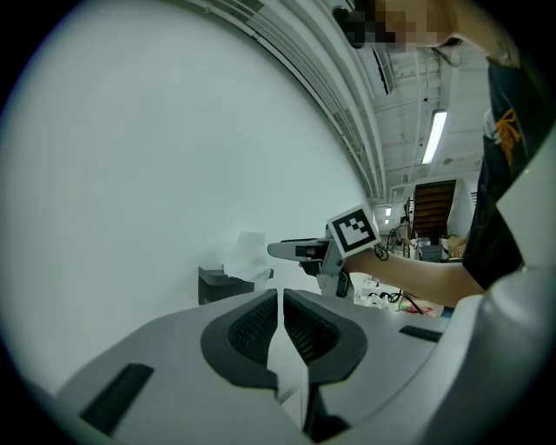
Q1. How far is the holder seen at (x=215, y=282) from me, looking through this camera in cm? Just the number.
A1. 22.5

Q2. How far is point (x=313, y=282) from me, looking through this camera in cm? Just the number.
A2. 64.6

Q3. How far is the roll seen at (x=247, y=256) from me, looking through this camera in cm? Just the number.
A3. 28.8

